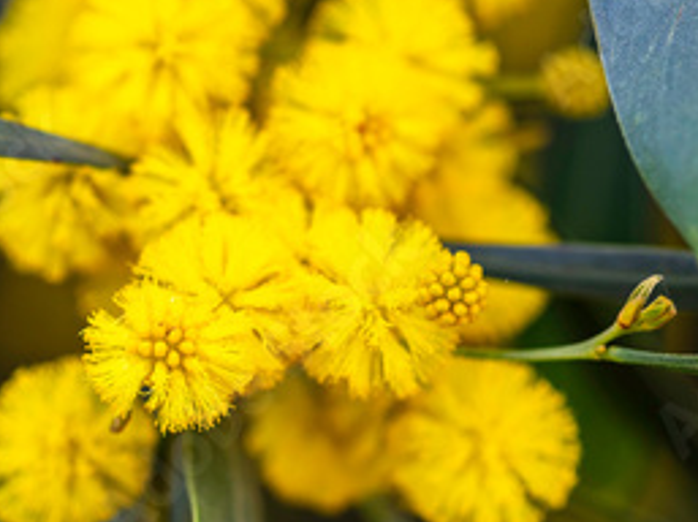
### Depth-wise, which is further back, the fluffy yellow blossom at pixel [158, 47] or the spot at [568, 324]?
The spot at [568, 324].

### Work out how far the spot at [338, 422] is from the fluffy yellow blossom at pixel [158, 47].
Approx. 2.9 centimetres.

### Not the pixel distance, the real one: how far is the spot at [568, 324] from the yellow pompom flower ball at pixel [55, 197]?
Approx. 4.7 centimetres.

### Compute the depth of the spot at [205, 186] in camera coordinates.
Approx. 12.6 centimetres.

### Could you work out the distance between the spot at [368, 447] and the spot at [205, 186]?
Approx. 2.3 centimetres.

### Guess how far the yellow pompom flower ball at pixel [55, 197] is from the lens.
Approx. 13.2 centimetres.

### Estimate the distance from the camera to the spot at [368, 447].
Approx. 13.7 centimetres.

